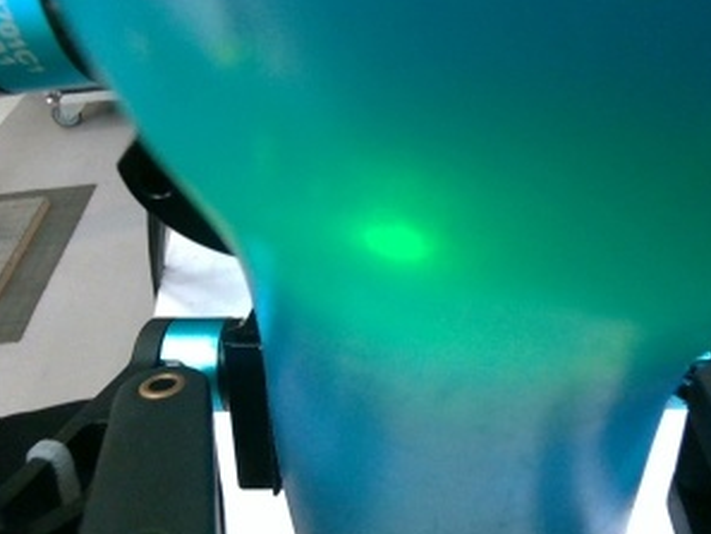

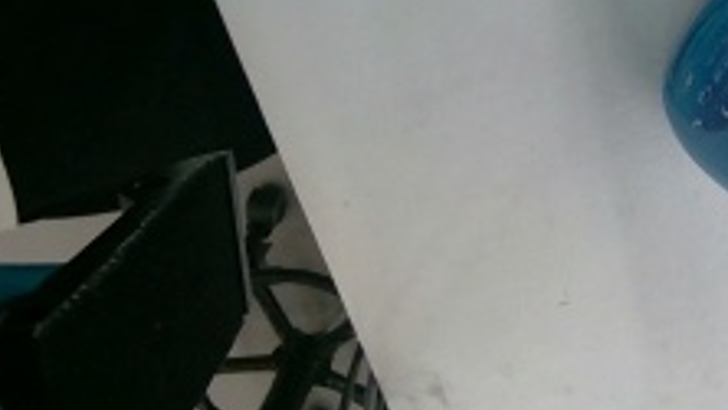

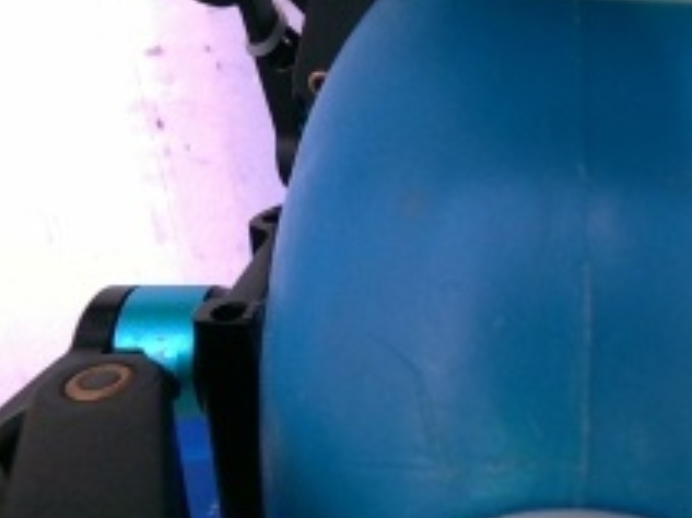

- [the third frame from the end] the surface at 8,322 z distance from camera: 1.52 metres
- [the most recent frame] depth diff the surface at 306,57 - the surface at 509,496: 0.08 metres
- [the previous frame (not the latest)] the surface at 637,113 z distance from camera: 0.28 metres
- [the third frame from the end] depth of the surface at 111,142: 2.23 metres
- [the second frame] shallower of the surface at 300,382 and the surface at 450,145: The surface at 450,145
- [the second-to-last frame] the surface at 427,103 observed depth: 0.30 metres
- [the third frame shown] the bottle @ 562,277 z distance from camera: 0.06 metres
